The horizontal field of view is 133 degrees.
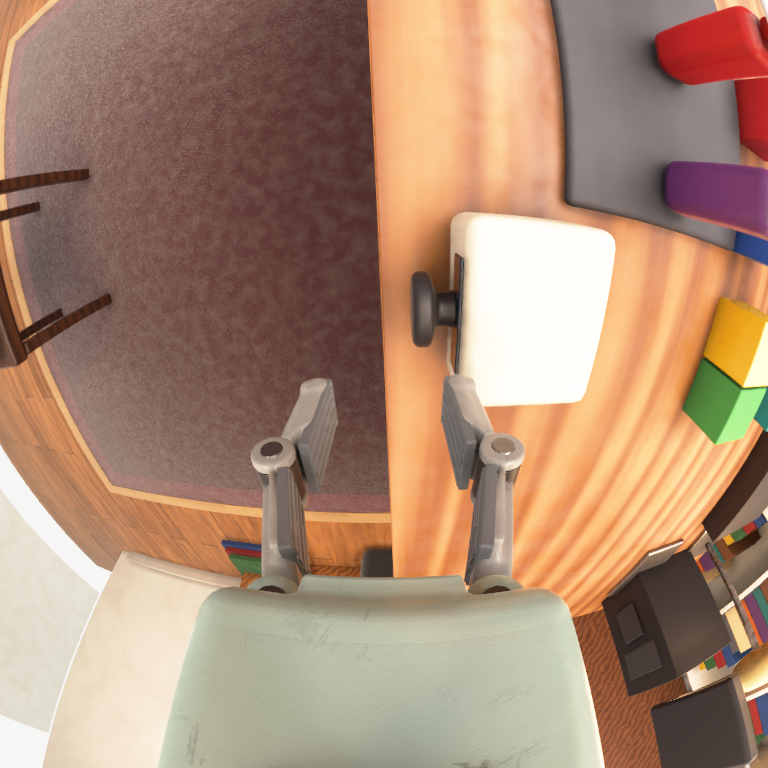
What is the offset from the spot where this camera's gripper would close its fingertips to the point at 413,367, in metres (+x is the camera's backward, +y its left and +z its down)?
(-0.082, -0.018, -0.025)

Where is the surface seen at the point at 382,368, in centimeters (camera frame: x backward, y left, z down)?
(-106.1, 0.5, -5.0)

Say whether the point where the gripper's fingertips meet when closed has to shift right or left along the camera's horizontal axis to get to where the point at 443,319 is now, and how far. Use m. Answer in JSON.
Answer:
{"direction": "right", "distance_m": 0.028}

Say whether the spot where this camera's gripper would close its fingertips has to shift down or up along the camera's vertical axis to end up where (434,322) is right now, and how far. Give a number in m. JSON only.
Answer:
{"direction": "up", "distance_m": 0.043}

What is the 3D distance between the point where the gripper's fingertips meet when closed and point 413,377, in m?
0.090

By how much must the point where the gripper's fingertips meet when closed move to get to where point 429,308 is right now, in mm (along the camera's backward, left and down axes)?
(-12, -19, -49)

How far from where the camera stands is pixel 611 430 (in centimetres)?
24.5

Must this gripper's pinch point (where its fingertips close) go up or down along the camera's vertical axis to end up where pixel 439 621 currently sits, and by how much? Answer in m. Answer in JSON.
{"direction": "down", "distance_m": 0.025}

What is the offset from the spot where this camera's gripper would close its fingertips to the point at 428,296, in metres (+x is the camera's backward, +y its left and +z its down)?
(-0.012, -0.019, -0.054)

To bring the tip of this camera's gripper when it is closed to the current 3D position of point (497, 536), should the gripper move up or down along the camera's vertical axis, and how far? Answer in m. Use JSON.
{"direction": "down", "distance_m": 0.023}

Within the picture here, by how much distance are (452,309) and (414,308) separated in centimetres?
2.1

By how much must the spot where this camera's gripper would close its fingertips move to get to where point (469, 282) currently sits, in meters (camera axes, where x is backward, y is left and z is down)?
(-0.004, -0.036, -0.059)

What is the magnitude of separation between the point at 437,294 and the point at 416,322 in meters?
0.021

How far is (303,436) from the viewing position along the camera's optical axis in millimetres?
108

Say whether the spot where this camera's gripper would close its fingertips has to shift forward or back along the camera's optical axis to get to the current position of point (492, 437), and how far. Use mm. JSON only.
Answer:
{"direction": "back", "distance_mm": 33}

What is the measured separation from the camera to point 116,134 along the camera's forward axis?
0.611 meters

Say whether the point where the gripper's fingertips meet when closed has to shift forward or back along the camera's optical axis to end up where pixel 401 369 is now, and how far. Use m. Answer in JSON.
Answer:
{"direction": "forward", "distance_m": 0.083}

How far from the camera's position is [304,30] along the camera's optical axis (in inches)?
20.15

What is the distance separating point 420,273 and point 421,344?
3.5 cm

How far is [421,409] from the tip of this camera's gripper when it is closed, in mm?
102
